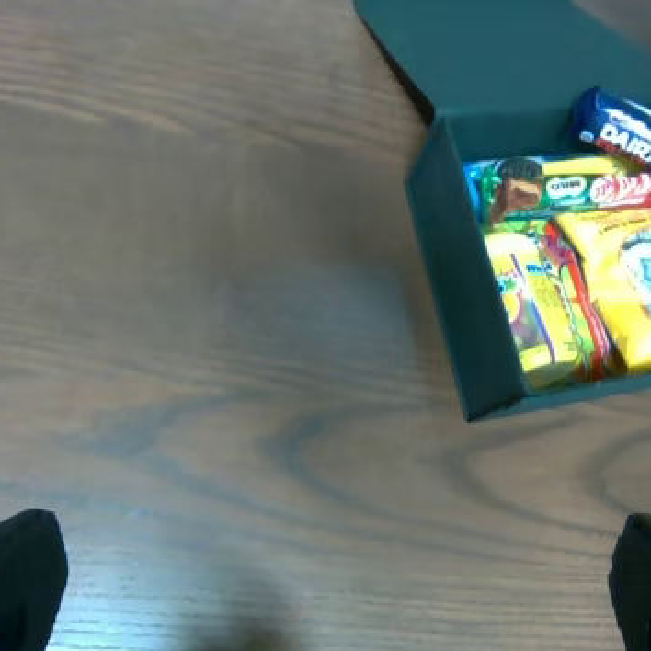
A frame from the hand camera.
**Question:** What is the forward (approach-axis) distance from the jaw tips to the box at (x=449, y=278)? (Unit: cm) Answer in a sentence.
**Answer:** The fingertips would come level with the box at (x=449, y=278) after a forward move of 29.3 centimeters.

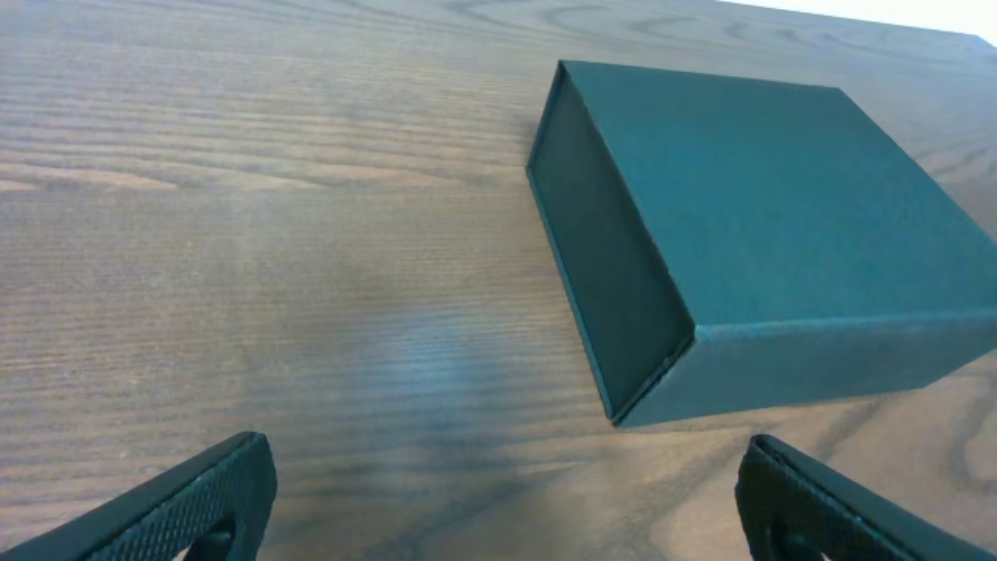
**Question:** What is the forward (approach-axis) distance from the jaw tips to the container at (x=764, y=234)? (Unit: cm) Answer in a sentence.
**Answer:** The fingertips would come level with the container after a forward move of 13.5 centimeters.

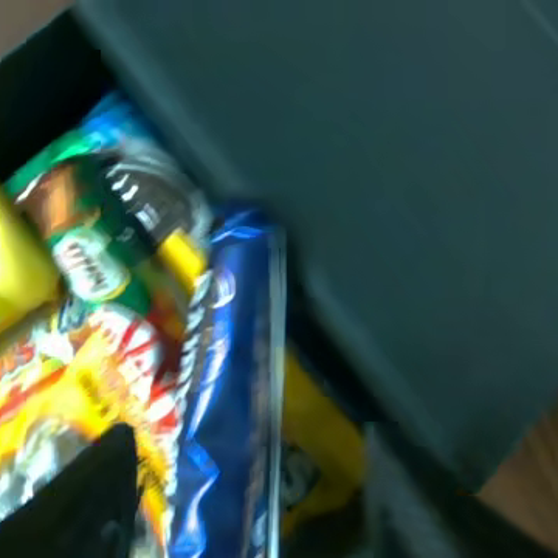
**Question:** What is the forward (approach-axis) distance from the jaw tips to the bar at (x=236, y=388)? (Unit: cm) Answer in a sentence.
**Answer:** The fingertips would come level with the bar at (x=236, y=388) after a forward move of 3.8 centimeters.

